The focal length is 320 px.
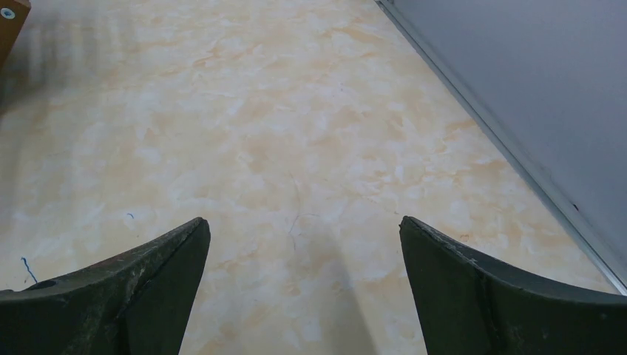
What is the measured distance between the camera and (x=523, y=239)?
0.779 ft

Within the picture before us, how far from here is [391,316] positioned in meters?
0.20

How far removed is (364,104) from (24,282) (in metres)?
0.29

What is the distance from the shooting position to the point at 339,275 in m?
0.22

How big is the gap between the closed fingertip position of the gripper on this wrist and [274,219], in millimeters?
92

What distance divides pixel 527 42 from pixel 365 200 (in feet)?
0.79

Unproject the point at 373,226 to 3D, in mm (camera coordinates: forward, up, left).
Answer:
(238, -35, -45)

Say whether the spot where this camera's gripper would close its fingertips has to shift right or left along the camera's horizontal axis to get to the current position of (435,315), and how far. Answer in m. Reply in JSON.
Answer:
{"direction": "right", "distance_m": 0.046}

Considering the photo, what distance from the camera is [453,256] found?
3.86 inches

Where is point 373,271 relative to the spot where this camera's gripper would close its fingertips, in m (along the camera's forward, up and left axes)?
(0.069, -0.042, -0.044)

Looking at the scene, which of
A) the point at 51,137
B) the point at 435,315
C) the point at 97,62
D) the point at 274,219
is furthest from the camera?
the point at 97,62

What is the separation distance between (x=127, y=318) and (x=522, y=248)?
0.829 ft

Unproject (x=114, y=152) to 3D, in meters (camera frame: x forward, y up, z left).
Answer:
(0.264, 0.022, 0.166)

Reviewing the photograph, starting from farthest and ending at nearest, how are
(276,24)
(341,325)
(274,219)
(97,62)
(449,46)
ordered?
(449,46)
(276,24)
(97,62)
(274,219)
(341,325)

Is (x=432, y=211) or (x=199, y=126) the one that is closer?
(x=432, y=211)

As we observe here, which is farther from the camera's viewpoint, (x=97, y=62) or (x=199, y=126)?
(x=97, y=62)

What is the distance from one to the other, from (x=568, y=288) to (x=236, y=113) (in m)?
0.27

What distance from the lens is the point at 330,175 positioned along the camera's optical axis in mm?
263

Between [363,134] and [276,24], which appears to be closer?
[363,134]

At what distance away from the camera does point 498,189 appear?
26.3 cm

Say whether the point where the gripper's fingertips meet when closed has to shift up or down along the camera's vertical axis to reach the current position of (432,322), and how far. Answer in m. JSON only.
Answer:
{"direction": "down", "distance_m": 0.030}

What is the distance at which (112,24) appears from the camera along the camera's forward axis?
0.37 m

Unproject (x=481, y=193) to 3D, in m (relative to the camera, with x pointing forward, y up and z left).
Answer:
(0.260, -0.011, -0.137)

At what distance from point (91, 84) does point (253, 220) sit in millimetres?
225

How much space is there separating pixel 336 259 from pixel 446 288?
0.12 meters

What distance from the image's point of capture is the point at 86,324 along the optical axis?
0.220ft

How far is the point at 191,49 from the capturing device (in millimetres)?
350
